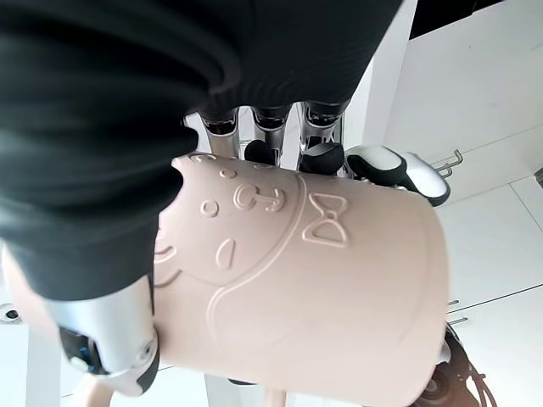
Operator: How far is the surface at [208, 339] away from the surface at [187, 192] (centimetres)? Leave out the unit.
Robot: 6
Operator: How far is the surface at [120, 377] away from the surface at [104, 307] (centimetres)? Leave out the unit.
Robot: 3
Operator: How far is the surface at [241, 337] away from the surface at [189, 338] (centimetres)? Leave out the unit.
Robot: 2
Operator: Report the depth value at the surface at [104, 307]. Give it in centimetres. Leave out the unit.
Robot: 6
